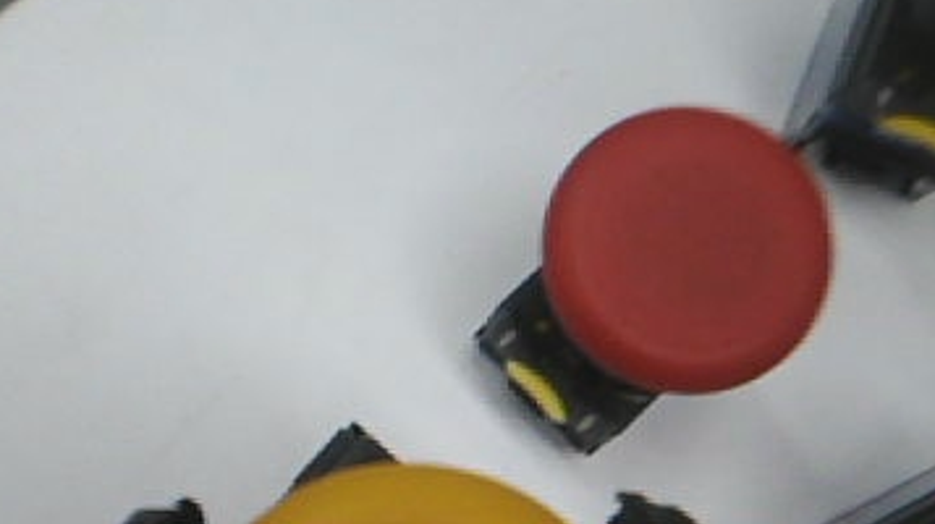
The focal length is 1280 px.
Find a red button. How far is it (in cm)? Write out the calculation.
Position in the image: (690, 239)
Endpoints: (687, 108), (687, 391)
Span in pixels = 391 - 108 = 283 px
Physical span: about 3.8 cm
Distance = focal length * physical span / span in pixels = 1280 * 3.8 / 283 = 17.2 cm
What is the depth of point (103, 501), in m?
0.233
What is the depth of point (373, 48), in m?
0.250
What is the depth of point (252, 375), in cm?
23.8
